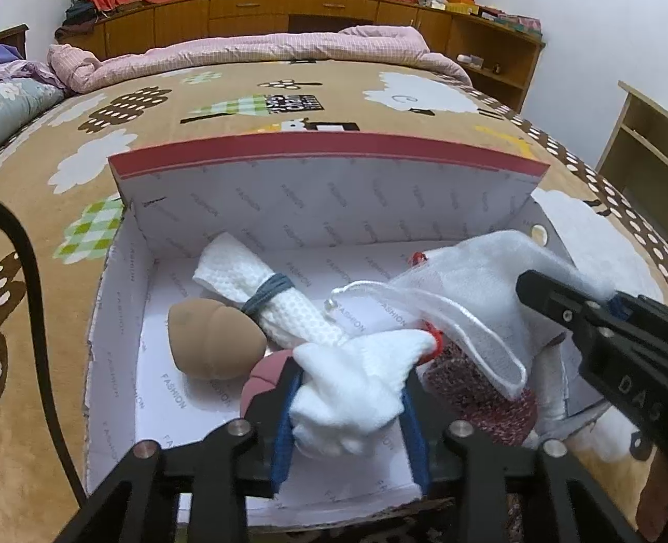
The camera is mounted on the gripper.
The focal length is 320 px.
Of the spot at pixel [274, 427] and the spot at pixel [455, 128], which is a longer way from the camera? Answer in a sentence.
The spot at pixel [455, 128] is the more distant one.
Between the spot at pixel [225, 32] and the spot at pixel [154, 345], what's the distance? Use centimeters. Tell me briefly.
About 223.6 centimetres.
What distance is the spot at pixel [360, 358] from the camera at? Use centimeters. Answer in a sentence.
It's about 10.6 centimetres away.
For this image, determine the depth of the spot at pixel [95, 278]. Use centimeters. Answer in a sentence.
I'd say 19.5 centimetres.
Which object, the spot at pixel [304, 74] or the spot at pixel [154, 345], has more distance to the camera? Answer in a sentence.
The spot at pixel [304, 74] is farther.
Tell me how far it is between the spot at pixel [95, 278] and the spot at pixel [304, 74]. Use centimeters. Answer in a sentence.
They're about 65.3 centimetres apart.
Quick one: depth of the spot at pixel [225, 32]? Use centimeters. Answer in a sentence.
I'd estimate 157.1 centimetres.
